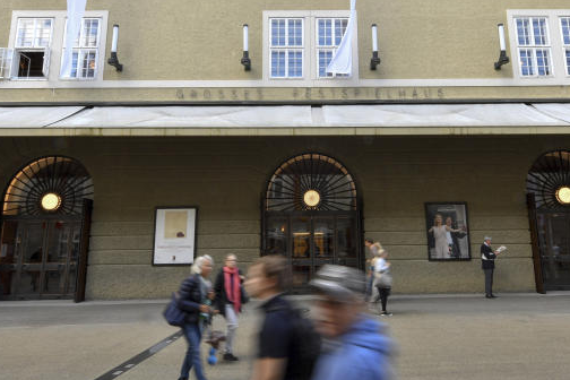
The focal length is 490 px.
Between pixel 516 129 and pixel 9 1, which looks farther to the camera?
pixel 9 1

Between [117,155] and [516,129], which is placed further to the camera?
[117,155]

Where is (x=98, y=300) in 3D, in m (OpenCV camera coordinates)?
(-5.19, 3.05, 14.23)

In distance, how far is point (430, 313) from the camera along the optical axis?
11.2 m

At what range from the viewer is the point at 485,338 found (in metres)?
8.55

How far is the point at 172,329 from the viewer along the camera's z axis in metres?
10.1

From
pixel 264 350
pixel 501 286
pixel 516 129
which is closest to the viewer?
pixel 264 350

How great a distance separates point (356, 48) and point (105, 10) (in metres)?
7.94

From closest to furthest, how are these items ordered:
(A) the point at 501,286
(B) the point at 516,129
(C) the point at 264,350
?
(C) the point at 264,350 < (B) the point at 516,129 < (A) the point at 501,286

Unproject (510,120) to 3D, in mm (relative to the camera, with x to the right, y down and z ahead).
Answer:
(5780, -1794, 12224)

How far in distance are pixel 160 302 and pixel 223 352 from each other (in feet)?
20.1

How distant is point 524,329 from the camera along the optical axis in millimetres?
9222

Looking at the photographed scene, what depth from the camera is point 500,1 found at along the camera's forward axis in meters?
15.1

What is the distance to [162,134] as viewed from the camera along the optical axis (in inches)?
475

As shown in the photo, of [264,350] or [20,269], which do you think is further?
[20,269]

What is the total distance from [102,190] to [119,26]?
16.8 ft

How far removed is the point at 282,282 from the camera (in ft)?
10.8

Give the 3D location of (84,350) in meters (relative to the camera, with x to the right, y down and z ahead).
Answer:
(-3.32, 2.63, 8.49)

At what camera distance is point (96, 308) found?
1310 centimetres

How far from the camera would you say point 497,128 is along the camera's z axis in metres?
11.8

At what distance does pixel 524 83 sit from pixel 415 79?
332cm

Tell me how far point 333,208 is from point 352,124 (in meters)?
3.58

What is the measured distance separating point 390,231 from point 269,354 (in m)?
11.9
